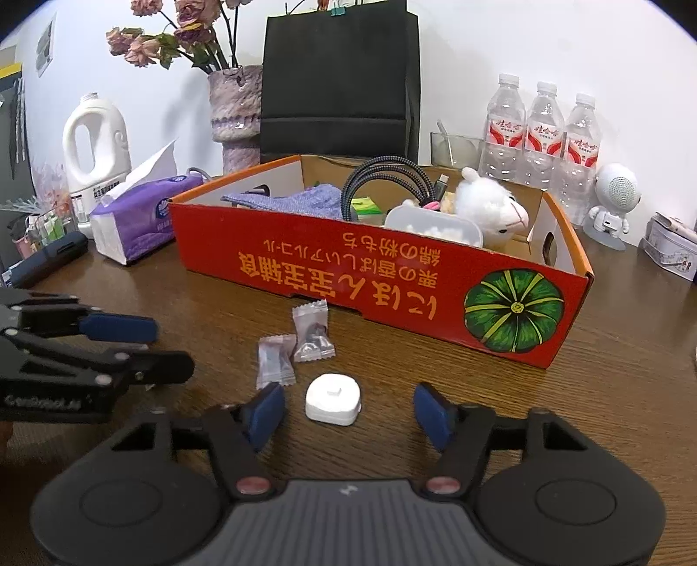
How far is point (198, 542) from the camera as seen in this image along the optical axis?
0.124 feet

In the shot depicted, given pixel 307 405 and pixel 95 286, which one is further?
pixel 95 286

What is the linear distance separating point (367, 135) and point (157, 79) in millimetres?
730

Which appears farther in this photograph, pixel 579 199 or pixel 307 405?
pixel 579 199

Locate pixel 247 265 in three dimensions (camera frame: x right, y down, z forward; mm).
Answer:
(-80, -38, 243)

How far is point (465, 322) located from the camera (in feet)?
0.618

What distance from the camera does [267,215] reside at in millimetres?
204

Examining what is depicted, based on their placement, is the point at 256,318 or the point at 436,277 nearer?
the point at 436,277

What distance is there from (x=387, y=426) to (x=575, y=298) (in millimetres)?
124

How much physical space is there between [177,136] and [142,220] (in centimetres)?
60.8

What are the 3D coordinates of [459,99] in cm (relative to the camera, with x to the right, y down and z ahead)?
(18.2, -35.8, 43.3)

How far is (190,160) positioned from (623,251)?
99.3cm

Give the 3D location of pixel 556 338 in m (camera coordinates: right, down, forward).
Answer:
(0.123, 0.014, 0.165)

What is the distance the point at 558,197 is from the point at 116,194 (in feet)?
1.981

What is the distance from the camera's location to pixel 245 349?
201 millimetres

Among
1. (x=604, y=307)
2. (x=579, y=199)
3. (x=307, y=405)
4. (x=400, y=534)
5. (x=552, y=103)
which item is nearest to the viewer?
(x=400, y=534)

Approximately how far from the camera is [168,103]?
652 millimetres

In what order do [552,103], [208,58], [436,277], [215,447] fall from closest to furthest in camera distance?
[215,447] < [436,277] < [552,103] < [208,58]

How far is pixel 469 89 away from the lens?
41.5 cm

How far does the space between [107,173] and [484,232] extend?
1.729 feet

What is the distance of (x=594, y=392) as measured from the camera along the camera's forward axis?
0.163 meters

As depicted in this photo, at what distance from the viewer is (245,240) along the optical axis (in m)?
0.227

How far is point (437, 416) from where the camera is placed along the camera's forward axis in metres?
0.104
